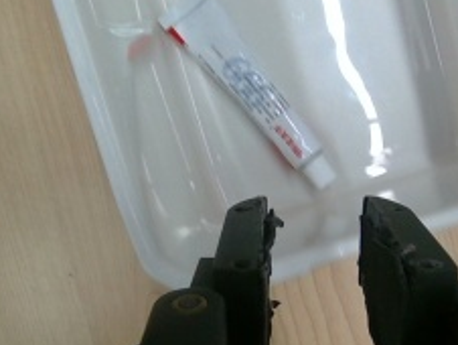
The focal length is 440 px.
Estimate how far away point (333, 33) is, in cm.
25.9
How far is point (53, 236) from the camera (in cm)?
26.9
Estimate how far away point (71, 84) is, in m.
0.261
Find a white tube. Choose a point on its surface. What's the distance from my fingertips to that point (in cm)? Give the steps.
Where the fingertips would meet: at (315, 236), depth ~ 11.2 cm
White tube: at (252, 88), depth ~ 26.0 cm
Forward = object depth - fingertip depth = 26.0 - 11.2 = 14.8 cm
Right of the fingertips ~ -2.6 cm
Down from the fingertips ~ -7.9 cm
Total distance = sqrt(forward**2 + right**2 + down**2) = sqrt(14.8**2 + (-2.6)**2 + (-7.9)**2) = 17.0 cm
